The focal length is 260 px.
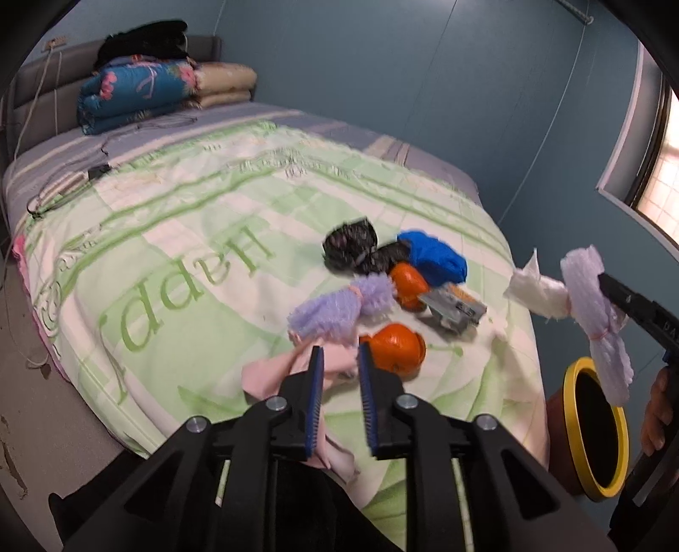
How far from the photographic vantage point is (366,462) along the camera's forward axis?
172 millimetres

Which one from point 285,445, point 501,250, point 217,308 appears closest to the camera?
point 285,445

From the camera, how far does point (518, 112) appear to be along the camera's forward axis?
1.053 m

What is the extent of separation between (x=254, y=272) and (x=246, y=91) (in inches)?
77.32

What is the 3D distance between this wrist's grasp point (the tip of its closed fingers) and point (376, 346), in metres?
0.100

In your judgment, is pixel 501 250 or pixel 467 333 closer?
pixel 467 333

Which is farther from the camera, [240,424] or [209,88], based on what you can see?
[209,88]

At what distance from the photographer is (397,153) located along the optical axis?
1139 mm

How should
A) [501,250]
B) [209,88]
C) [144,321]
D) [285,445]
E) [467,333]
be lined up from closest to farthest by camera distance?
[285,445], [144,321], [467,333], [501,250], [209,88]

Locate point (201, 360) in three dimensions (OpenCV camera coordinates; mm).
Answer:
(-120, 63, 199)

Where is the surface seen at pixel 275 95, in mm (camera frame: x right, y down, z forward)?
(-486, -1461, 1530)

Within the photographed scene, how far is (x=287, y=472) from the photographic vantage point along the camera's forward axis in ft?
0.503

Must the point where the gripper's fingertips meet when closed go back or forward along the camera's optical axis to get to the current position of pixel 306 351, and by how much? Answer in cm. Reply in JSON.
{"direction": "forward", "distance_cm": 7.5}

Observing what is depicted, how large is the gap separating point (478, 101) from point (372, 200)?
1.393m

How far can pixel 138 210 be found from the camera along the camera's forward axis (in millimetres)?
312

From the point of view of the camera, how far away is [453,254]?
34.8 centimetres

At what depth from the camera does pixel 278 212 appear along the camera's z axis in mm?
405

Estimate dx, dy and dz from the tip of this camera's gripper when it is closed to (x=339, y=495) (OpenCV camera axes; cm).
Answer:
(0.0, 12.3, 2.3)

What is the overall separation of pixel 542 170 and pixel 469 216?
112.0 centimetres

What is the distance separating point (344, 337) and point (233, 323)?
0.363ft

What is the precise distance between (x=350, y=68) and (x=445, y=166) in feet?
3.049

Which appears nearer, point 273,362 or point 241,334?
point 273,362

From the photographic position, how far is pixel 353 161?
688mm

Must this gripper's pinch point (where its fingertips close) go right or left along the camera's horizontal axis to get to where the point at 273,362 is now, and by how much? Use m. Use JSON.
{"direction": "left", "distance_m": 0.054}

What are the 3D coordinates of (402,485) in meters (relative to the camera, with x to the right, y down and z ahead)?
(0.052, 0.160, 0.163)

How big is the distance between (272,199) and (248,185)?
69 millimetres

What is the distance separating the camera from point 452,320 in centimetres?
27.1
